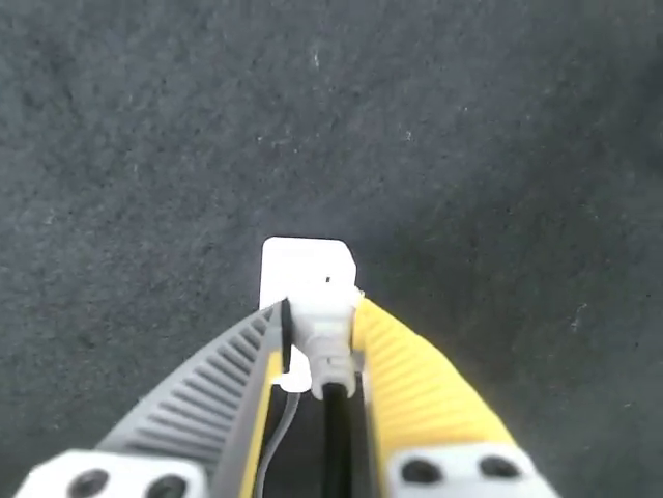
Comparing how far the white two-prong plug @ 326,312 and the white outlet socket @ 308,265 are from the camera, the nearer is the white two-prong plug.
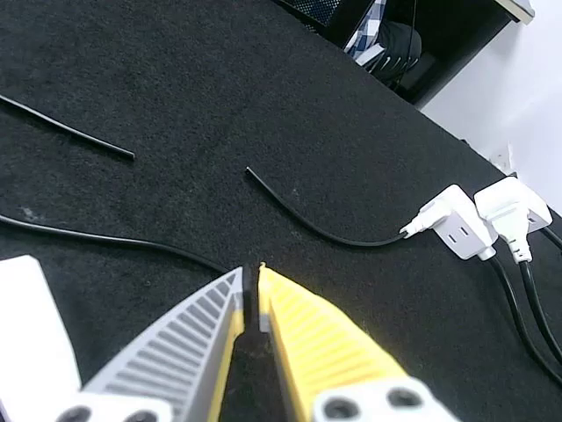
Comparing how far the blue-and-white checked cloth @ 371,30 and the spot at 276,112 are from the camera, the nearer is the spot at 276,112.
